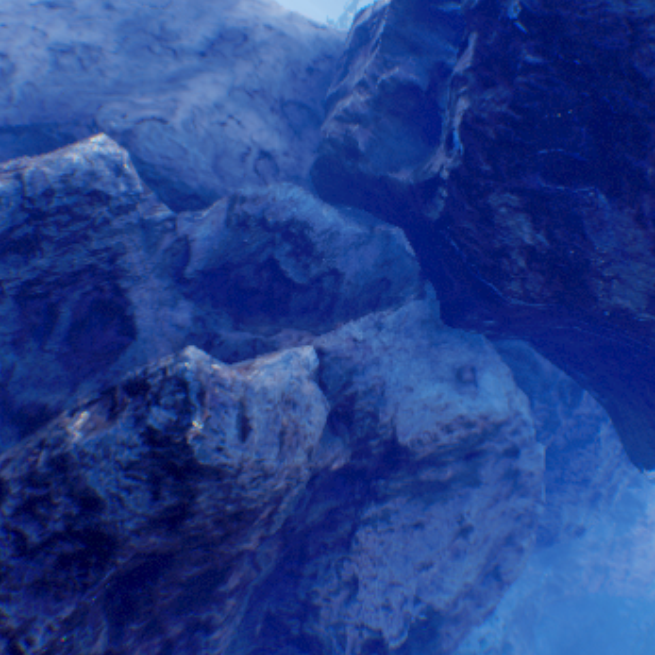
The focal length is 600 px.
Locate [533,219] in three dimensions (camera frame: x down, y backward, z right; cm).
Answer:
(-88, -468, 166)

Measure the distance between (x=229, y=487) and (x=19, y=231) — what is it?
2.36 meters

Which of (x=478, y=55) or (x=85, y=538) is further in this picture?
(x=478, y=55)

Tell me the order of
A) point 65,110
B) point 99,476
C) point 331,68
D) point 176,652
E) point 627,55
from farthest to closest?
point 331,68 → point 65,110 → point 176,652 → point 627,55 → point 99,476

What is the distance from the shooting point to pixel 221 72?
255 inches

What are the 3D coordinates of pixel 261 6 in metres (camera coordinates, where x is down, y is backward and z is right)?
(-3.88, -6.93, -0.79)

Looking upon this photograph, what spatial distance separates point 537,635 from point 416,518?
1013 centimetres

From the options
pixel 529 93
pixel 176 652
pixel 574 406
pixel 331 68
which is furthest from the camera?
pixel 574 406

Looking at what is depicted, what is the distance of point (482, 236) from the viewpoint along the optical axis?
16.4 feet

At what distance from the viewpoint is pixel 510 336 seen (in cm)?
643

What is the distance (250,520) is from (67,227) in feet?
8.12

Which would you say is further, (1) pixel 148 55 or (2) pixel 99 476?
(1) pixel 148 55

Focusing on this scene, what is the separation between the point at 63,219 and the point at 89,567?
2.39 metres

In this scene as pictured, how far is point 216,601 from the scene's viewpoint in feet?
15.3

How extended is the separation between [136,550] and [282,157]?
4.47 m

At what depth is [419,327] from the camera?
5.69 meters

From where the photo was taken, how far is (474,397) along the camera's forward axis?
18.2 feet

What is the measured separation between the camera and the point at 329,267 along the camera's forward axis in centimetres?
599

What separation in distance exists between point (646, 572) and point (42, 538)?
13.1 m

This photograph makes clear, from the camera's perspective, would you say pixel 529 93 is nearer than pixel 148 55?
Yes

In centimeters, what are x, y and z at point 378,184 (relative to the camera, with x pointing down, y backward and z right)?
(-150, -604, 53)

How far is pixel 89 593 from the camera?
3536 mm

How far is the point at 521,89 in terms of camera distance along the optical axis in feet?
14.2
